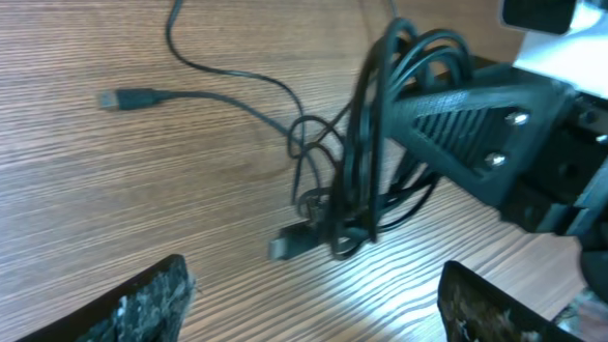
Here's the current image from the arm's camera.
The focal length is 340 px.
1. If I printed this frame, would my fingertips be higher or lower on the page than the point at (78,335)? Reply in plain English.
In the frame, the fingertips appear higher than the point at (78,335).
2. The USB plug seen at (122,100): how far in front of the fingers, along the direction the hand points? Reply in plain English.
About 0.166 m along the axis.
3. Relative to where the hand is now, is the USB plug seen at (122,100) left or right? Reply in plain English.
Easy: left.
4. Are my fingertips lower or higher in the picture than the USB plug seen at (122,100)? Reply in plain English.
The fingertips are lower in the picture.
